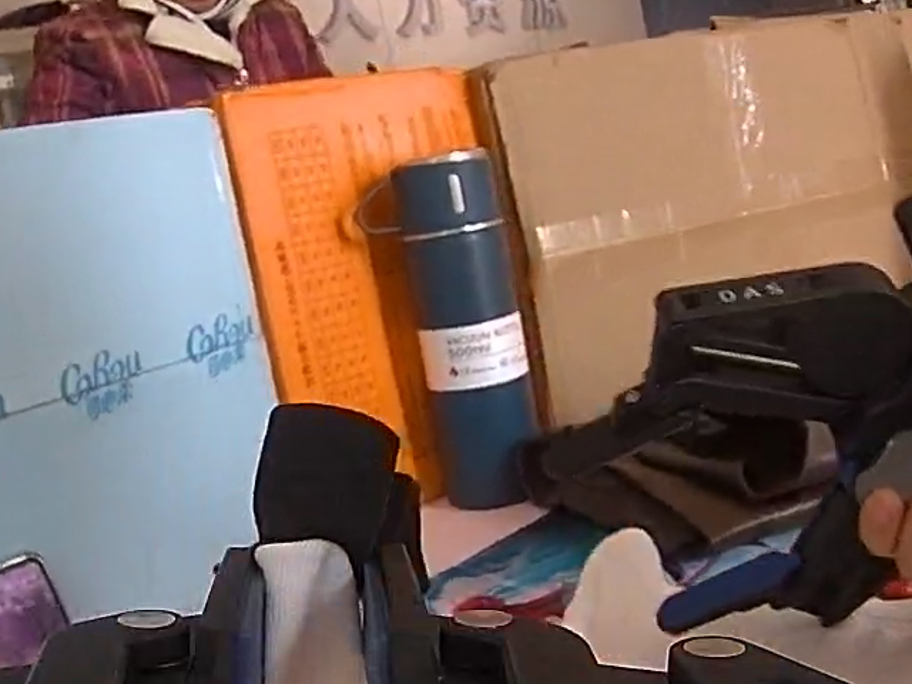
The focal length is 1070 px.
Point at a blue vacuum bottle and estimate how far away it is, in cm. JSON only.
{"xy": [445, 197], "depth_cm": 65.5}
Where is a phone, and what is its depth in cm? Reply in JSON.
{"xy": [2, 614], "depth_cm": 48.3}
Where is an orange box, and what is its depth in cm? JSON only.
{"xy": [309, 151], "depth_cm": 68.4}
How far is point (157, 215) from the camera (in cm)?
60.1
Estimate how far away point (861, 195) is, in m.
0.82
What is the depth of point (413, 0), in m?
5.44
